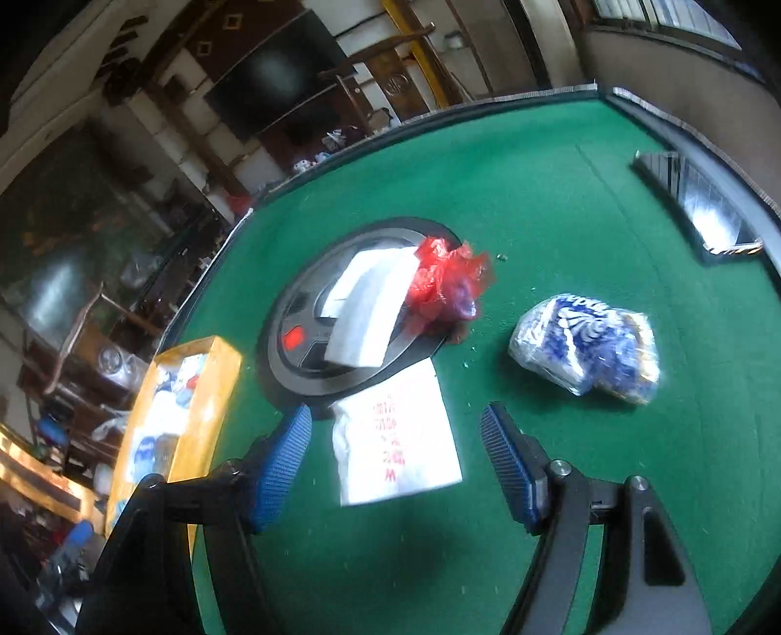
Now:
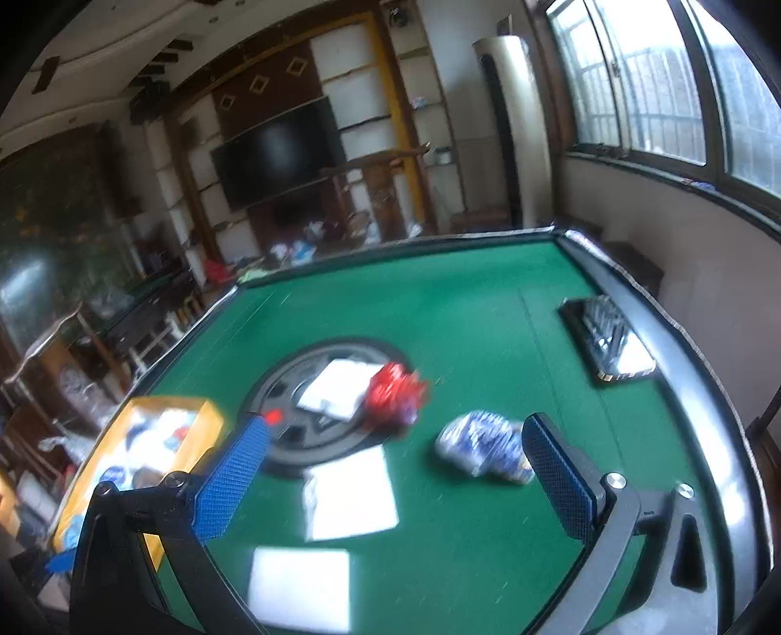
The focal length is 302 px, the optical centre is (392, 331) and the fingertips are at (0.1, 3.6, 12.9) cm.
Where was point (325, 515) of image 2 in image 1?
[363, 469]
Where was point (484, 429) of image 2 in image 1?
[582, 322]
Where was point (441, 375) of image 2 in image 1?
[502, 250]
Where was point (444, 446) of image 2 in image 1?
[524, 349]
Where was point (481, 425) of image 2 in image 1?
[576, 317]
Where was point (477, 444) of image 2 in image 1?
[574, 346]
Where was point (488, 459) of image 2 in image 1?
[592, 368]
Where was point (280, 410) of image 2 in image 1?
[302, 327]
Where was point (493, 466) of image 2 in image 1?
[600, 379]
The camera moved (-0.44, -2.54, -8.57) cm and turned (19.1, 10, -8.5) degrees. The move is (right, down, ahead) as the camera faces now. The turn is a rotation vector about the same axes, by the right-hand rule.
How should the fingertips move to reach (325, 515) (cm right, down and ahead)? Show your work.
In image 1: (363, 469)
Lens distortion: too large to triangulate
Depth ≈ 21.4 cm
Right of the camera ≈ -5.6 cm
Down from the camera ≈ 15.4 cm
Offset = (right, down, depth) - fingertips = (-5.6, 15.4, 21.4) - (0.1, 3.6, 12.9) = (-5.7, 11.8, 8.5) cm
Between the fingers? no
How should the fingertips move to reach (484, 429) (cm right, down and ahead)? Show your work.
In image 1: (582, 322)
Lens distortion: too large to triangulate
Depth ≈ 22.6 cm
Right of the camera ≈ 7.5 cm
Down from the camera ≈ 7.9 cm
Offset = (right, down, depth) - fingertips = (7.5, 7.9, 22.6) - (0.1, 3.6, 12.9) = (7.4, 4.3, 9.7) cm
Between the fingers? no
